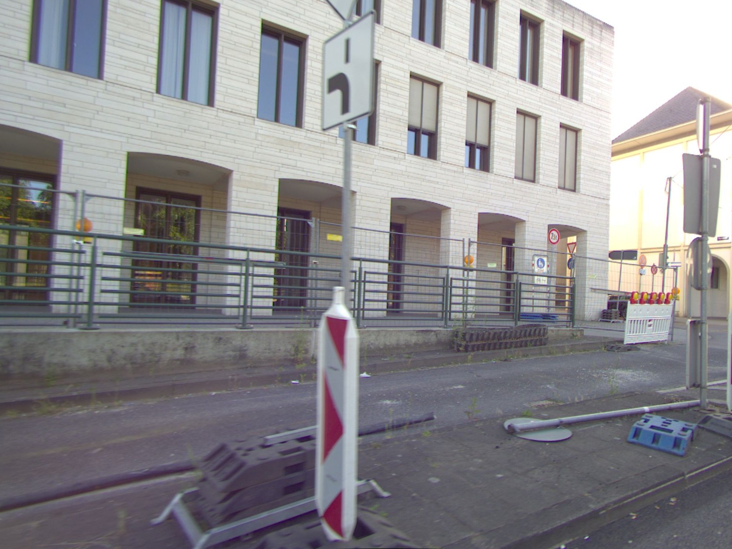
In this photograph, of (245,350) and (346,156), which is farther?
(245,350)

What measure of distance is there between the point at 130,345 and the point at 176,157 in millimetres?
6868

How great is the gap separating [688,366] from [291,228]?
19093 millimetres

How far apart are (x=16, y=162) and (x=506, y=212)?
15.0 m

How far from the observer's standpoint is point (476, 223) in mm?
19413

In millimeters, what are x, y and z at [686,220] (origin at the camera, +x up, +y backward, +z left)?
(592, -4947, -3657)

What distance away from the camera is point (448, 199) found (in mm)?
15320

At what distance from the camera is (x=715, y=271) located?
29.7 m

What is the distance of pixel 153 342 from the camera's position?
634 centimetres

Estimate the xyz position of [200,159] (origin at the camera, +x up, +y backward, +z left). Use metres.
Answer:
(2.81, -11.80, 4.20)

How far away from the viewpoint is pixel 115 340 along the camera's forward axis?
20.1 ft

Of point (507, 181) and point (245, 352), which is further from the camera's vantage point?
point (507, 181)

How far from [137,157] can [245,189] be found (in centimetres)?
282

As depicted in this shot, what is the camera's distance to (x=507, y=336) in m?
9.03

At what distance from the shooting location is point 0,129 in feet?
34.5

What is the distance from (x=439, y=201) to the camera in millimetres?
15265

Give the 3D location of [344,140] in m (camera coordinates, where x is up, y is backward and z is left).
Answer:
(0.82, -2.90, 0.14)

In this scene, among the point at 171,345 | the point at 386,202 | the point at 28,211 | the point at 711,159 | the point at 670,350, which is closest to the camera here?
the point at 711,159

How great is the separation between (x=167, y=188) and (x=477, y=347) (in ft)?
34.6

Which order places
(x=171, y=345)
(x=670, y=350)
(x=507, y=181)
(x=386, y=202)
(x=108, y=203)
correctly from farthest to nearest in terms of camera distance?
(x=507, y=181)
(x=386, y=202)
(x=108, y=203)
(x=670, y=350)
(x=171, y=345)

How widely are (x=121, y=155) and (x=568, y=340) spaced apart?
11.0 m

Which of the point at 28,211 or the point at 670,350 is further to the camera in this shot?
the point at 28,211

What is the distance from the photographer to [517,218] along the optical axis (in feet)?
56.4
